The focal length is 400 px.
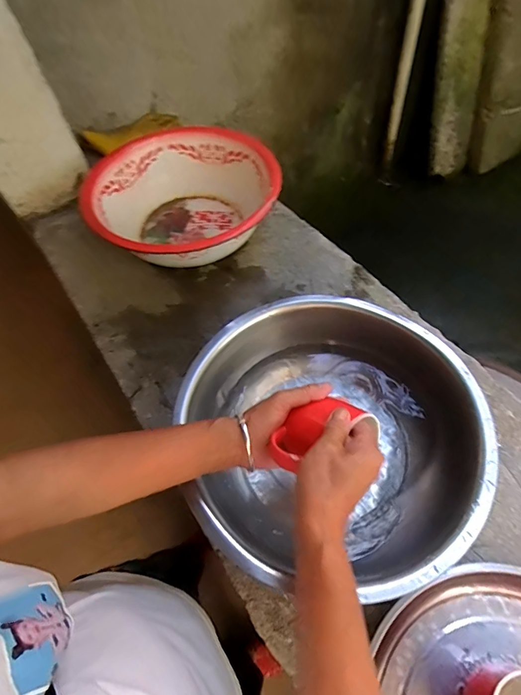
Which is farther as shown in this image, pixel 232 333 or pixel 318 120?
pixel 318 120

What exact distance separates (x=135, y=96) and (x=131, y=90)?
19 mm

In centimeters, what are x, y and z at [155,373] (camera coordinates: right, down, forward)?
(-17.1, 4.3, 65.1)

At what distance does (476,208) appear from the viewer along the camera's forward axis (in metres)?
2.013

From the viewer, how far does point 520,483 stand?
20.76 inches

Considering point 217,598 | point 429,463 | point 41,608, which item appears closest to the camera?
point 41,608

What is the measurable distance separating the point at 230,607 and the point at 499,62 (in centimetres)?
233.4

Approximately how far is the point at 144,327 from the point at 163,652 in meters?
0.501

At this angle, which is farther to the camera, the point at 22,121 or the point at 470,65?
the point at 470,65

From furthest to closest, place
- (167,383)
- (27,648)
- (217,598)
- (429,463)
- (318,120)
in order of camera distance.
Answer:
(318,120) > (217,598) > (167,383) > (429,463) > (27,648)

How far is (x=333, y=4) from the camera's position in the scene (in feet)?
4.205

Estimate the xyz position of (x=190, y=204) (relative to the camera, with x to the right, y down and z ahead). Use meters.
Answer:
(-0.154, -0.317, 0.878)

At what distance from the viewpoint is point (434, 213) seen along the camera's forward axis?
200.2cm

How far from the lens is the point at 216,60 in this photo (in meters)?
1.147

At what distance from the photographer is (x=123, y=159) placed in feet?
2.690

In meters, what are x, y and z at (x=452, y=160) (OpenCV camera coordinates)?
(0.972, -0.947, 2.015)

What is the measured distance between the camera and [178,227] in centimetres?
83.2

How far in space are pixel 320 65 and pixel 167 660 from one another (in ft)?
5.532

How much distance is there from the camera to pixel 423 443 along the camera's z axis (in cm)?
53.0

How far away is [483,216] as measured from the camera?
1.997m

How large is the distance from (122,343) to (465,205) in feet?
6.544

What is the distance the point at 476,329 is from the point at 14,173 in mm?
1722

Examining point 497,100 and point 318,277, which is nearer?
point 318,277
